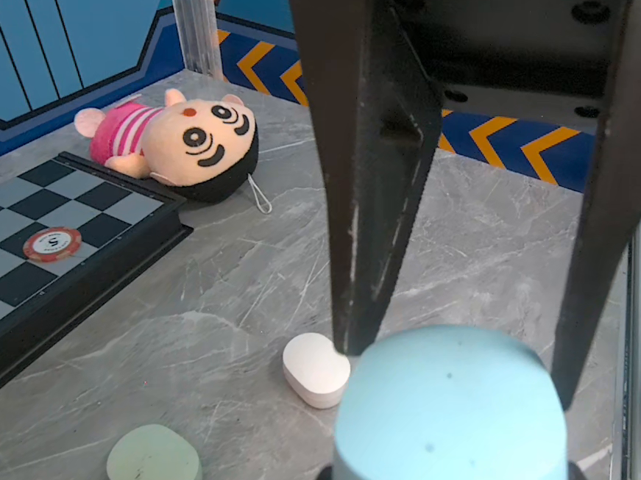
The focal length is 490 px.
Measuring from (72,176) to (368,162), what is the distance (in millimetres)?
527

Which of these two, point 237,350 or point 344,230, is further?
point 237,350

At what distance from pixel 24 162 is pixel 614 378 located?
66.8cm

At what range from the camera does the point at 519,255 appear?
0.520 m

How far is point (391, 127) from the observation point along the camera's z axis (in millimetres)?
129

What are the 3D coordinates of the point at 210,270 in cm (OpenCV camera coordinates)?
(-9.7, 2.6, 52.3)

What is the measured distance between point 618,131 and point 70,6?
0.773 meters

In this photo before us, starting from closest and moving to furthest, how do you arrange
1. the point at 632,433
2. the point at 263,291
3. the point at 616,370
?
the point at 632,433
the point at 616,370
the point at 263,291

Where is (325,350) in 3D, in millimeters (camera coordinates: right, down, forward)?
(9, 82, 415)

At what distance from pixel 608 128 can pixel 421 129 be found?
2.49 inches

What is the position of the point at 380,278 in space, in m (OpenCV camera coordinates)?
(0.016, 0.009, 0.128)

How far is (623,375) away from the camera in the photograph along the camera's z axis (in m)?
0.404

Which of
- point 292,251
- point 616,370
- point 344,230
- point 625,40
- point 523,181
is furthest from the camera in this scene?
point 523,181

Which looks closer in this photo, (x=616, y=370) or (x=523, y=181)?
(x=616, y=370)

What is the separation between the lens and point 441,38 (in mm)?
115

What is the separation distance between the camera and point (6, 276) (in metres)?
0.472

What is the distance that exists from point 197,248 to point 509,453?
493 mm

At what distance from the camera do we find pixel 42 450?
40.4 cm

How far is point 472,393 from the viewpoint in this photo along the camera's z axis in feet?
0.288

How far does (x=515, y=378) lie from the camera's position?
89mm

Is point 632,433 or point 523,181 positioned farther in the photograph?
point 523,181

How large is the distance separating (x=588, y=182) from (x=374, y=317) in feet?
0.205

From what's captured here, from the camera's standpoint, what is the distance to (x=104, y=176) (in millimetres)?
574
